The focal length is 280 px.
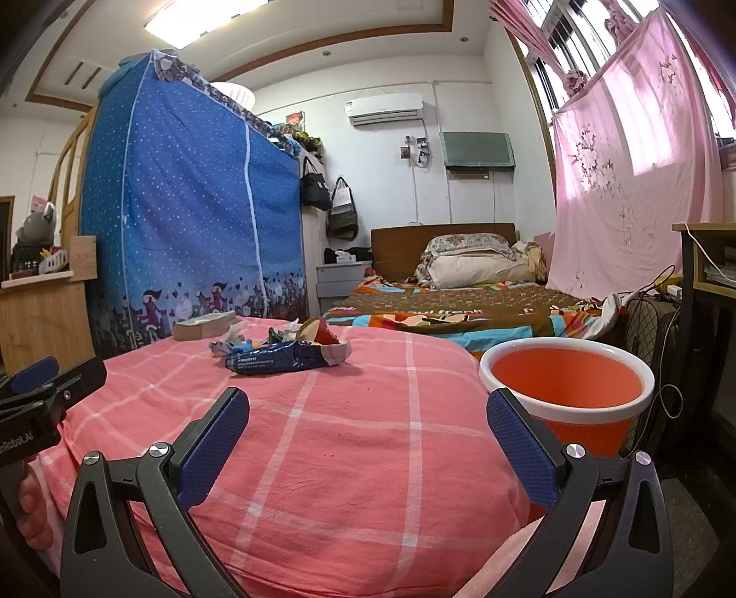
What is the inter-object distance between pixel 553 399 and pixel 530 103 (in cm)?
233.5

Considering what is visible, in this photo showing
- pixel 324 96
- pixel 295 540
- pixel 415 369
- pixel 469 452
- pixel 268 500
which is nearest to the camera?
pixel 295 540

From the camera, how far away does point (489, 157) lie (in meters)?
2.31

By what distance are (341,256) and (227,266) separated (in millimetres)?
1409

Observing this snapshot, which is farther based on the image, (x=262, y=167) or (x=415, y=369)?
(x=262, y=167)

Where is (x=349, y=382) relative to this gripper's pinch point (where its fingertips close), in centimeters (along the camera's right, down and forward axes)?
(-1.7, 4.2, 16.0)

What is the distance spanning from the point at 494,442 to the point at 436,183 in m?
2.78

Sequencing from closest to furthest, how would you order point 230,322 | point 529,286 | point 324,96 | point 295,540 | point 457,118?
point 295,540
point 230,322
point 529,286
point 457,118
point 324,96

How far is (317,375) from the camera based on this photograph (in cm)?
29.5

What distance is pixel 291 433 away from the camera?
210mm

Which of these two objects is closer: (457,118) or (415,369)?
(415,369)

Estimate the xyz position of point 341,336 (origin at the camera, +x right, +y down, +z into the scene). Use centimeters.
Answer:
(-3.8, 4.8, 45.8)

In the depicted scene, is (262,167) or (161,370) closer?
(161,370)

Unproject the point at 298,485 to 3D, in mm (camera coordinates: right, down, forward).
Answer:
(-44, 119, 158)

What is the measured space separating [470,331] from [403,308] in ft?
2.07

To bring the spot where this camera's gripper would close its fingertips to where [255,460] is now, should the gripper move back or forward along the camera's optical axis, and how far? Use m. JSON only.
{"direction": "forward", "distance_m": 0.046}

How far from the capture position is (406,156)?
2547 mm

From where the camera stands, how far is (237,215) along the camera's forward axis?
1.23 meters

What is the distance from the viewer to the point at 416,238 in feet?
8.46

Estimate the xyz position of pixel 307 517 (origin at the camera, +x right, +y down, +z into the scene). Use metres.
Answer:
(-0.034, 0.127, 0.134)

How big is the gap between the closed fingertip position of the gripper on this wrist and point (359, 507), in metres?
0.09

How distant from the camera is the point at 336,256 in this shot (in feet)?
8.23

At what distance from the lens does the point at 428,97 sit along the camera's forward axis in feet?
7.84

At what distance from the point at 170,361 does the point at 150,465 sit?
1.252 feet

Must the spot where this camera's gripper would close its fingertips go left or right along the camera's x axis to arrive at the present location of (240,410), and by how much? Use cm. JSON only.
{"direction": "left", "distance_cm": 5.0}

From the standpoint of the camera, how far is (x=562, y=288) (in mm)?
1472

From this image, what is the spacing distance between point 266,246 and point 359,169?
167.5 cm
